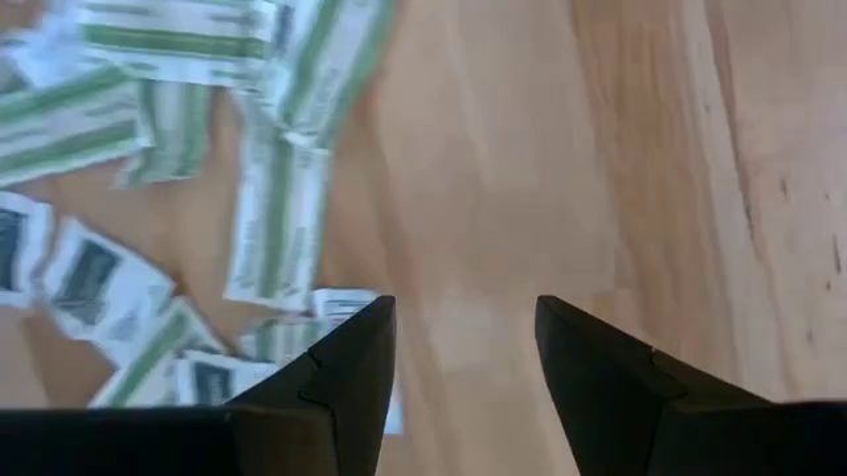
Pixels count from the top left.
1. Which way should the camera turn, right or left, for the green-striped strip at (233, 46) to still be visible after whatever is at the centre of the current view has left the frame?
Left
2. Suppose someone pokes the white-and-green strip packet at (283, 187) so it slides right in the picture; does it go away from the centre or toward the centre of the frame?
Toward the centre
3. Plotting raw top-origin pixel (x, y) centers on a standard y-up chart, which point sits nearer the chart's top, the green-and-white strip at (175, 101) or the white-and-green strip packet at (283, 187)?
The white-and-green strip packet
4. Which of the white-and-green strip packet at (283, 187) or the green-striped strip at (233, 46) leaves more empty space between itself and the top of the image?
The white-and-green strip packet
